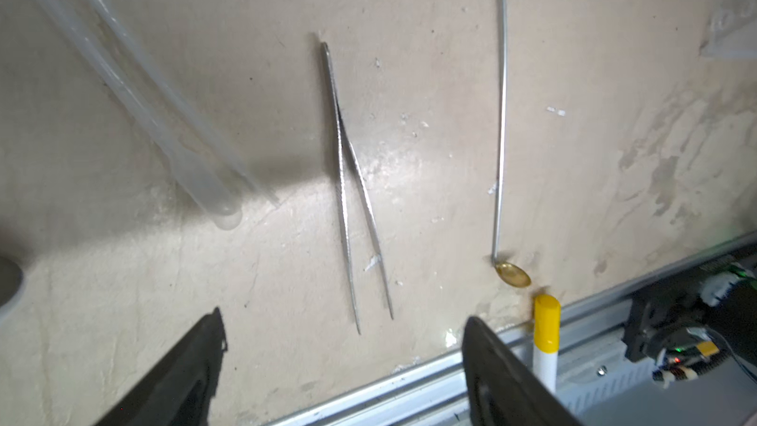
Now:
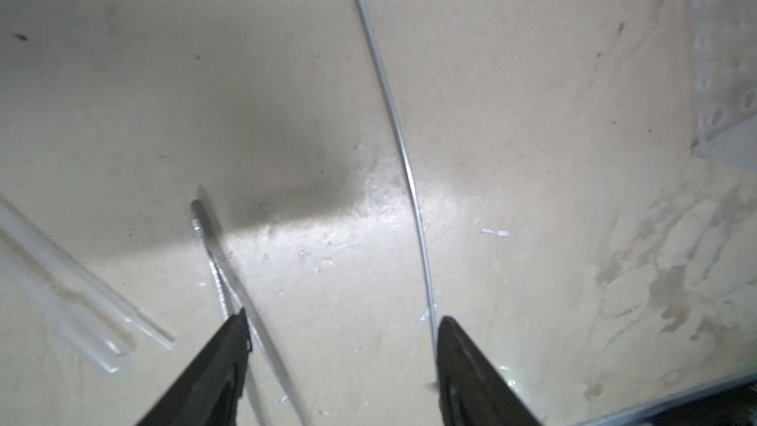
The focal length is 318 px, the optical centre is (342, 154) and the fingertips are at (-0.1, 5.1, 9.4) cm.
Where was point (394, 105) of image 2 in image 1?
out of view
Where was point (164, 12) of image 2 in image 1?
out of view
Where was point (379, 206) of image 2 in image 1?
[473, 73]
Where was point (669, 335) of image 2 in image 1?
[657, 218]
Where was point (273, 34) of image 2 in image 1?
out of view
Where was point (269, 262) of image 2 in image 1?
[375, 120]
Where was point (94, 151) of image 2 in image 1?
out of view
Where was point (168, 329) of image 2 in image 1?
[275, 187]
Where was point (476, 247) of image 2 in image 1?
[540, 124]
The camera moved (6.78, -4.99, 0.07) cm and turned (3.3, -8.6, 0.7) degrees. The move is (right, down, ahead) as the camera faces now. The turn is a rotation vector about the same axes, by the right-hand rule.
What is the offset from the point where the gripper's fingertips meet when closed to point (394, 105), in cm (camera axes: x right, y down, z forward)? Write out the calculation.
Match in image 1: out of view, so can't triangulate
Estimated depth ≈ 13.1 cm
Right of the camera = (x - centre x) · depth / focal length = (394 - 342) · 13.1 / 318 = 2.1 cm
Down from the camera = (y - centre y) · depth / focal length = (105 - 154) · 13.1 / 318 = -2.0 cm
Offset = (right, down, depth) - fingertips = (2.1, -2.0, 13.1) - (-0.1, 5.1, 9.4) = (2.2, -7.1, 3.7) cm
Would closing now pinch that exact spot? no
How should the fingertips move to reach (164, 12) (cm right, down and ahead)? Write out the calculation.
Match in image 1: out of view, so can't triangulate
Estimated depth ≈ 11.0 cm
Right of the camera ≈ -6.2 cm
Down from the camera ≈ -4.6 cm
Offset = (right, down, depth) - fingertips = (-6.2, -4.6, 11.0) - (-0.1, 5.1, 9.4) = (-6.1, -9.7, 1.6) cm
Would closing now pinch that exact spot? no
